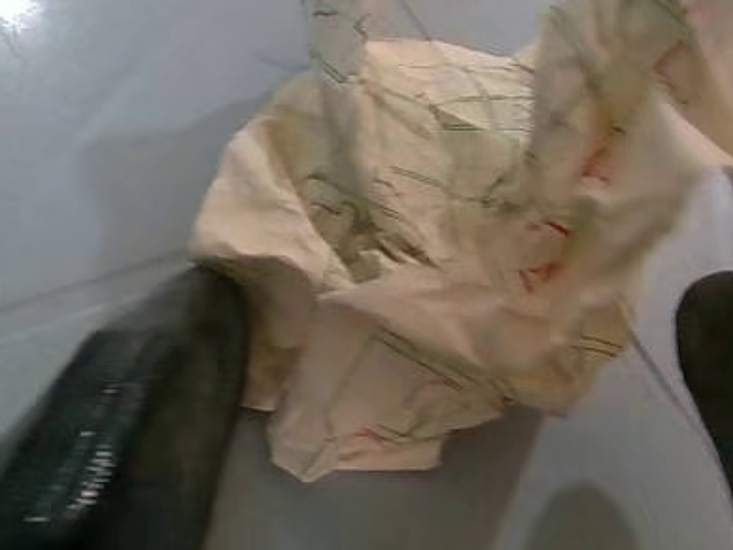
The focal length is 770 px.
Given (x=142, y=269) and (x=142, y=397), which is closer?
(x=142, y=397)

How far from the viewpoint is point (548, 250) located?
0.090 meters

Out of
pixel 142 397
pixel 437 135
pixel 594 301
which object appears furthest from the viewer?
pixel 437 135

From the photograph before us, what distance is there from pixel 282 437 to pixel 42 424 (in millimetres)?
38

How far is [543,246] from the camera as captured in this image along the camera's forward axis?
0.091 meters

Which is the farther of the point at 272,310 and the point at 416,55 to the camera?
the point at 416,55

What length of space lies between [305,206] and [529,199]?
0.031 m

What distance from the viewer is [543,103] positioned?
90mm

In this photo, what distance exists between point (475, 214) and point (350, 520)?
4.5 centimetres

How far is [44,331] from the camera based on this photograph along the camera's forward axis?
0.330 feet

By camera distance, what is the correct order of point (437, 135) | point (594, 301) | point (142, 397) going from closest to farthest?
1. point (142, 397)
2. point (594, 301)
3. point (437, 135)

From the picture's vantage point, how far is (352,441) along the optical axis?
0.321 ft

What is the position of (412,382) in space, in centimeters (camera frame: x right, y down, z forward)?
(0.6, 1.3, 9.5)

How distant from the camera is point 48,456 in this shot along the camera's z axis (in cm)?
6.2

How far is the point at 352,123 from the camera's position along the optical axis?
0.362ft

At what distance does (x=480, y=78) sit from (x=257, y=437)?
0.232 ft

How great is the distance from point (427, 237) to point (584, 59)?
0.105 ft

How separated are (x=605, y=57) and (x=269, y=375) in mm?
56

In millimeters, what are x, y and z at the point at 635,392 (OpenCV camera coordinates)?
(35, 15, 99)

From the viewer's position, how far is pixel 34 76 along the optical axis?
0.123 m

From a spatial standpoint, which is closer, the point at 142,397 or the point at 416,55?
the point at 142,397

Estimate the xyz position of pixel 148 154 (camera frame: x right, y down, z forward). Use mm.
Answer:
(-34, -19, 120)

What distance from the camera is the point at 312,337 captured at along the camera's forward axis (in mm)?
96
